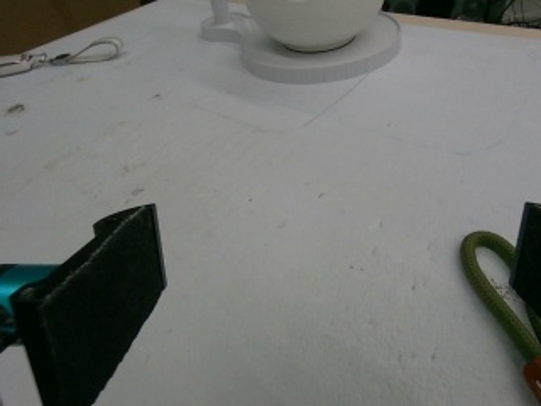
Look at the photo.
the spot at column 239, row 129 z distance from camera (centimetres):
29.4
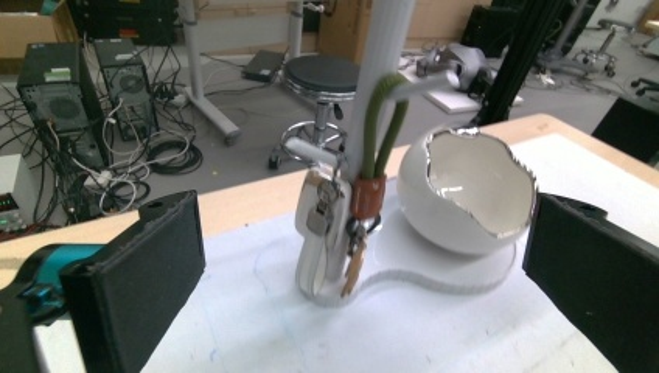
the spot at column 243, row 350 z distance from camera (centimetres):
25.7
